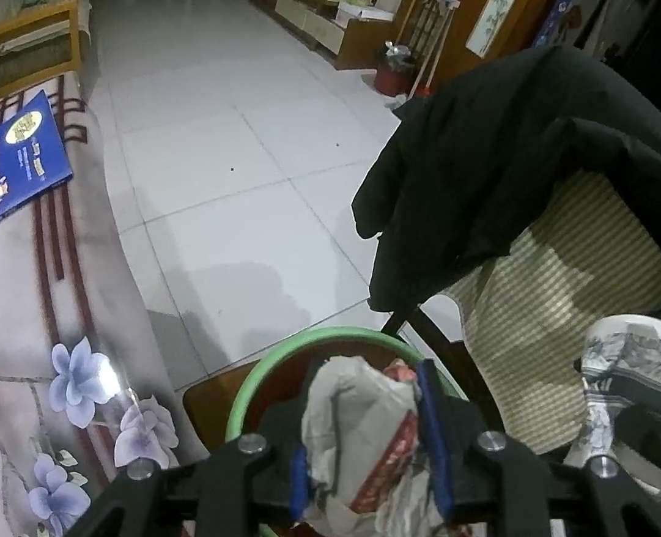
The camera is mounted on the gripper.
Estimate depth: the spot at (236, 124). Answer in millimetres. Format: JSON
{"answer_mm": 1612}
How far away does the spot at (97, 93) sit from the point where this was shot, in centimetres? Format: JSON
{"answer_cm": 158.3}
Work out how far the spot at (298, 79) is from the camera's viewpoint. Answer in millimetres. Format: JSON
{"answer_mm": 1981}
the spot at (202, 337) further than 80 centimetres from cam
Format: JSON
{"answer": true}
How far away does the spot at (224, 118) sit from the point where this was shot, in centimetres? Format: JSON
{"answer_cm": 162.4}
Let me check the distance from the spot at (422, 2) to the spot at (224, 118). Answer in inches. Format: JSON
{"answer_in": 53.9}
